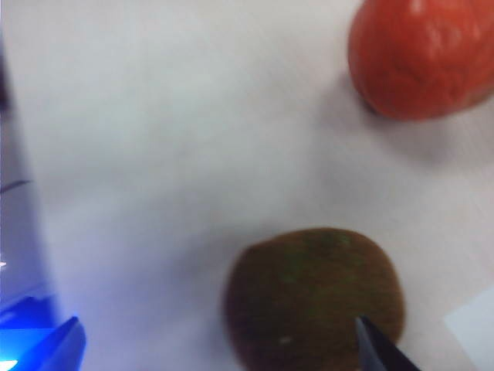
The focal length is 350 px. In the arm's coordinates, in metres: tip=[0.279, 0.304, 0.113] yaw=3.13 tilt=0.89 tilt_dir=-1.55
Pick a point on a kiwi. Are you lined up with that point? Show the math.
Kiwi: pixel (299, 287)
Spot straight below the gripper: (232, 318)
Gap right in the image ≈ 0.024 m
Gap up in the image ≈ 0.011 m
Image right, in the arm's axes = (cos(yaw), sin(yaw)) = (cos(3.13), sin(3.13)) = (-1.000, 0.012)
Image up, in the arm's axes = (-sin(yaw), cos(yaw)) = (-0.012, -1.000)
Move = gap right × image right + gap up × image up = 0.024 × (-1.000, 0.012) + 0.011 × (-0.012, -1.000) = (-0.024, -0.011) m
New position = tip + move = (0.279, 0.304) + (-0.024, -0.011) = (0.255, 0.293) m
Distance to move = √((-0.024)² + (-0.011)²) = 0.026 m
Lined up (within 0.02 m)? 0.026 ≥ 0.02, so no
